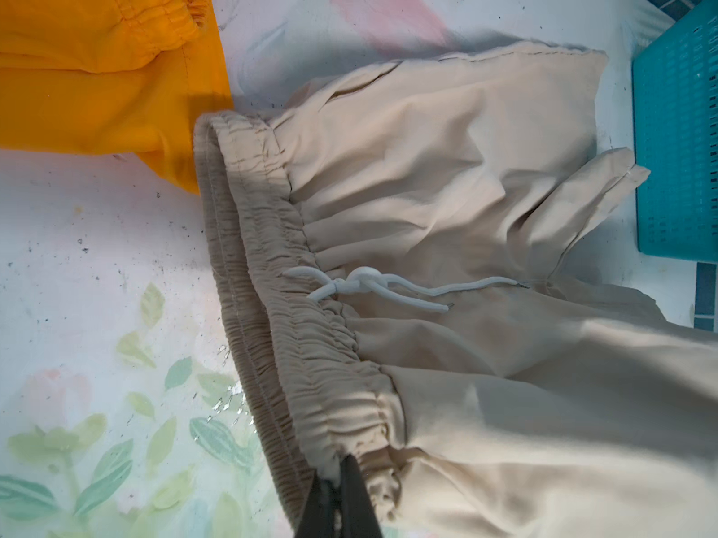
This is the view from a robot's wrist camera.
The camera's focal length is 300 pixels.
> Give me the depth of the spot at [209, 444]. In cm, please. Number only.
23.4
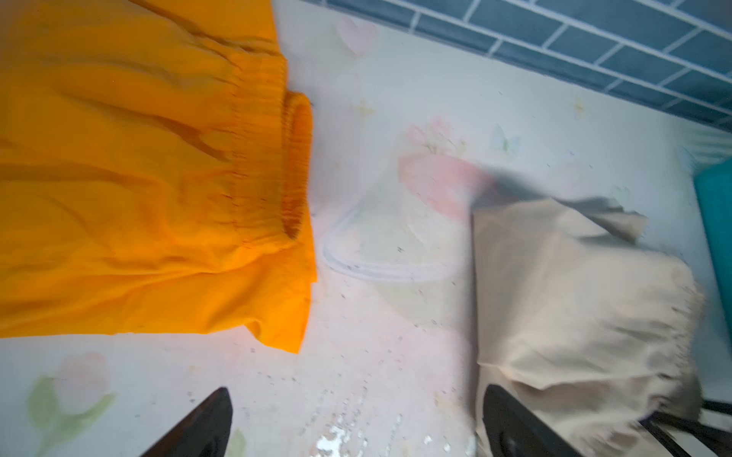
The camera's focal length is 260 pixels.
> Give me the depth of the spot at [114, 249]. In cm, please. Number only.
19.3
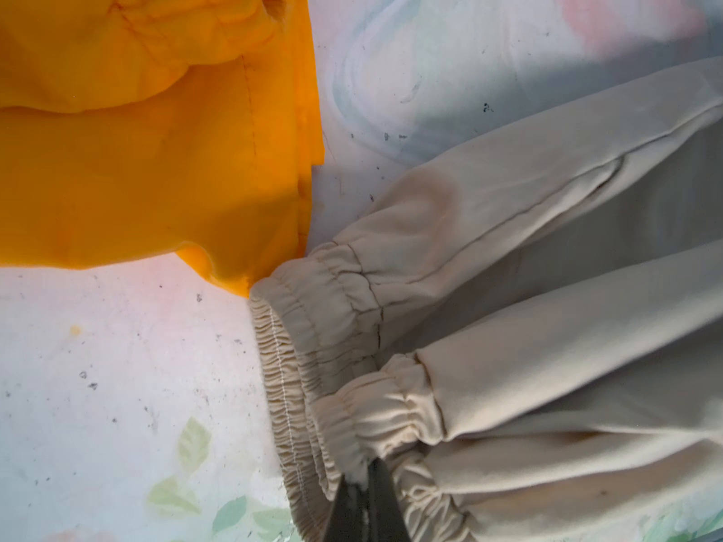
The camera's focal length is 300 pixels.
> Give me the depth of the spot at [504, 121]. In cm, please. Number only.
17.9
